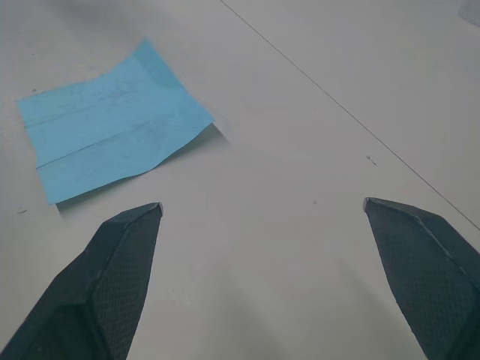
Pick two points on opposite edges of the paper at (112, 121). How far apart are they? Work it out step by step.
Physical size ≈ 13.1 cm
Opposite edges: (36, 158), (183, 87)
Apparent size = √((183 − 36)² + (158 − 87)²) = 163 px
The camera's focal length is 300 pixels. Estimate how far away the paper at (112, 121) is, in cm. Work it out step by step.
Distance = focal length × physical size ÷ apparent size = 300 × 13.1 ÷ 163 = 24.1 cm
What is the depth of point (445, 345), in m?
0.063
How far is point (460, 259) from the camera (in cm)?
6.2
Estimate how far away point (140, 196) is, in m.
0.210
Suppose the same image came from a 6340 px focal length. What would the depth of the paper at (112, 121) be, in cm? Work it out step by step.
Distance = focal length × physical size ÷ apparent size = 6340 × 13.1 ÷ 163 = 509.5 cm
